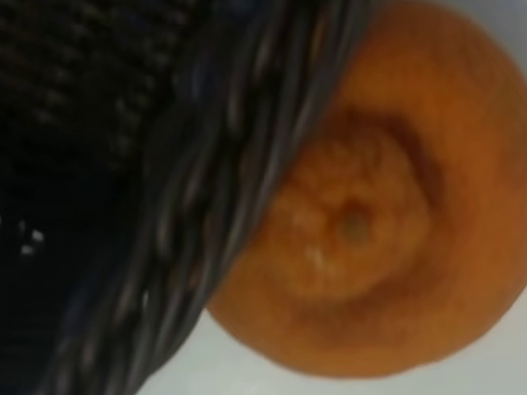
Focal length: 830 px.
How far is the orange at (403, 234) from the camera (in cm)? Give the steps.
Physical size: about 9.0 cm
Edges: (322, 374), (507, 56)
Apparent size = sqrt((507 - 322)^2 + (374 - 56)^2) = 368 px
Distance from the camera = focal length * physical size / apparent size = 830 * 9.0 / 368 = 20.3 cm
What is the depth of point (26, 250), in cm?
23.9
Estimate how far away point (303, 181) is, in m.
0.182
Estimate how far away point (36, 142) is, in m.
0.241
